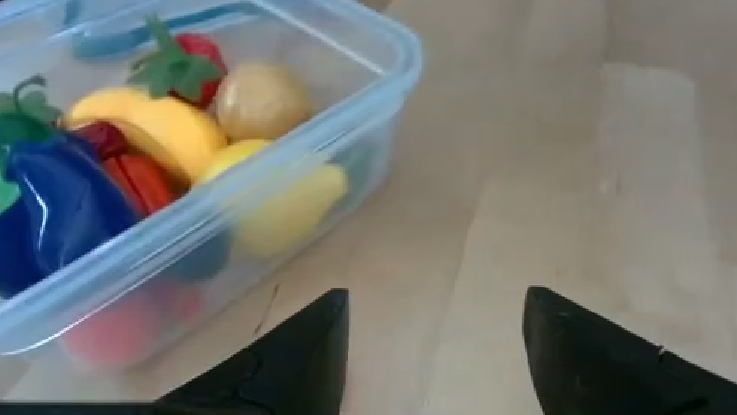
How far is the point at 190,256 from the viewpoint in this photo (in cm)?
14.8

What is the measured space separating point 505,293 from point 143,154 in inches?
6.08

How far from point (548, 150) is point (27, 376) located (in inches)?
9.02

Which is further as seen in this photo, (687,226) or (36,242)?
(687,226)

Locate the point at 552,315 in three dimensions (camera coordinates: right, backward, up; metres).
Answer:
(0.034, -0.087, -0.020)

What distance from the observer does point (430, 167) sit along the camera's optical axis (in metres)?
0.225

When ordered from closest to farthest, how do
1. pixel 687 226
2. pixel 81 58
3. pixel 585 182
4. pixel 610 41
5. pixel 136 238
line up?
pixel 136 238 → pixel 687 226 → pixel 585 182 → pixel 610 41 → pixel 81 58

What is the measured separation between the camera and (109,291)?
0.124 m

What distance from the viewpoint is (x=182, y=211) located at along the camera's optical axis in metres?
0.123

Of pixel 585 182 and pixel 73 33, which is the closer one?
pixel 585 182

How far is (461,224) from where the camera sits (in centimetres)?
20.1

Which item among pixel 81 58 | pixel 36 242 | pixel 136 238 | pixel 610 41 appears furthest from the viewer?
pixel 81 58

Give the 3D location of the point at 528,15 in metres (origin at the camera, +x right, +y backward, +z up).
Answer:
(0.103, -0.309, 0.122)

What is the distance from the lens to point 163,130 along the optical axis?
20.2 centimetres

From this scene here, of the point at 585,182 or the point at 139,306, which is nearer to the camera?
the point at 139,306

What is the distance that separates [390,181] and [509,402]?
0.108 metres

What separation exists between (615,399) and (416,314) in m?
0.113

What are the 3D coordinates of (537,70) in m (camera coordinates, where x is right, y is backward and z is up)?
(0.095, -0.269, 0.076)

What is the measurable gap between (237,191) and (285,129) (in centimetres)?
7.9

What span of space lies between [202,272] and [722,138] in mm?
238

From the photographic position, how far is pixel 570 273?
0.180 metres

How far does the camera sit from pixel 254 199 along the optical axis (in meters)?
0.136

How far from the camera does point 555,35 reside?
0.292 m
